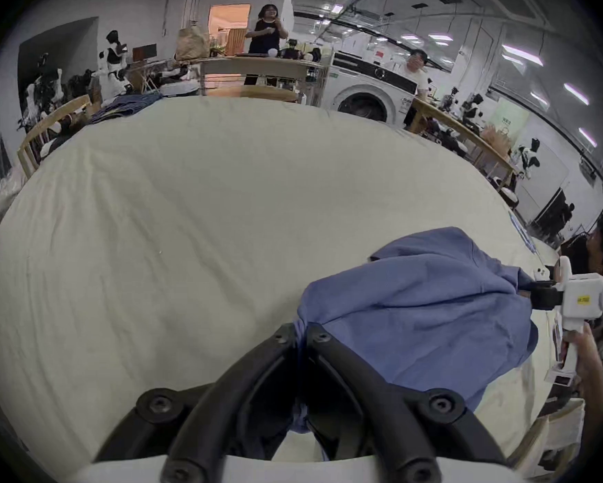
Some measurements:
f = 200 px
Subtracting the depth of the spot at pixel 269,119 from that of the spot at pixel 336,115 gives 0.175 meters.
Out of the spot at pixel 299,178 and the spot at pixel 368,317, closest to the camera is the spot at pixel 368,317.
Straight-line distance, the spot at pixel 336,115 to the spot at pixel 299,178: 0.527 meters.
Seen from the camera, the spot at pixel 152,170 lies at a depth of 0.244 meters.
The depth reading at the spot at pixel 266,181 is 0.274 meters.
